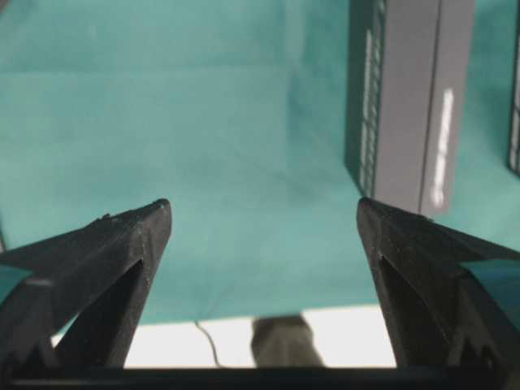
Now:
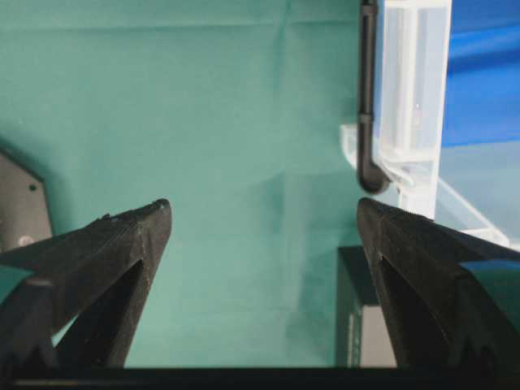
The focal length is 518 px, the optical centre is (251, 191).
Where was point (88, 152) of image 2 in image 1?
out of view
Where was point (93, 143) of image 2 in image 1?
out of view
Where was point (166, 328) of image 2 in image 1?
[147, 89]
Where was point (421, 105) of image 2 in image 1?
out of view
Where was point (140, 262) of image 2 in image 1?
on the gripper
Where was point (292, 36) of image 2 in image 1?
out of view
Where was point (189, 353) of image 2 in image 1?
[174, 125]
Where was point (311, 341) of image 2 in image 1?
[318, 113]
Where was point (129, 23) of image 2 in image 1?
out of view
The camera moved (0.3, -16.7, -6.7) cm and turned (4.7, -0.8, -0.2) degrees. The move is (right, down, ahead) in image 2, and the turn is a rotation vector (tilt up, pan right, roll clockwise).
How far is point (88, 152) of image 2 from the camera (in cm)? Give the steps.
Match in image 1: out of view, so can't triangulate
Estimated depth ≈ 39.6 cm
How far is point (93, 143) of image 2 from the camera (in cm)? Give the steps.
Match in image 1: out of view, so can't triangulate
Estimated depth ≈ 39.4 cm
